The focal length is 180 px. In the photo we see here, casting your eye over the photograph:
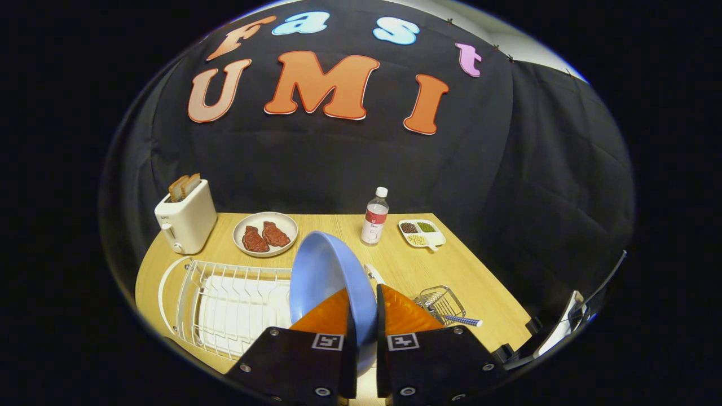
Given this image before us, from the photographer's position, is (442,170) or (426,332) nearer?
(426,332)

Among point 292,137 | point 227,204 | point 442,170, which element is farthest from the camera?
point 442,170

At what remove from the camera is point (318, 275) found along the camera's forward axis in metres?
0.230

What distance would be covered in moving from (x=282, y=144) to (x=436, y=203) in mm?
750

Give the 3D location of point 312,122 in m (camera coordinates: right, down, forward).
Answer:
(-0.183, -0.348, 0.547)

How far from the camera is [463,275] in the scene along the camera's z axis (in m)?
0.472

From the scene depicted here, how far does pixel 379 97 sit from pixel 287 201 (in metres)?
0.577

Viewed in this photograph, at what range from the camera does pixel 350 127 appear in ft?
1.933

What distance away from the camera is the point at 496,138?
71.6cm

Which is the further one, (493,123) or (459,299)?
(493,123)

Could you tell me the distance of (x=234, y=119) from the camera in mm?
454

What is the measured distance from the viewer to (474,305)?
357 millimetres

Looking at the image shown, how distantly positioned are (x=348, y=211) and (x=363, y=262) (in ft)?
1.140

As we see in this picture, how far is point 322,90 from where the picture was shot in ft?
1.570

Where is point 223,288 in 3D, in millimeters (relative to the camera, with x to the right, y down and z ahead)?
(-320, 202, 283)

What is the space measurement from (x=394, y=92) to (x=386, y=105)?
0.072 metres

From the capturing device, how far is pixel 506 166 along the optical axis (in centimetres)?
75.7
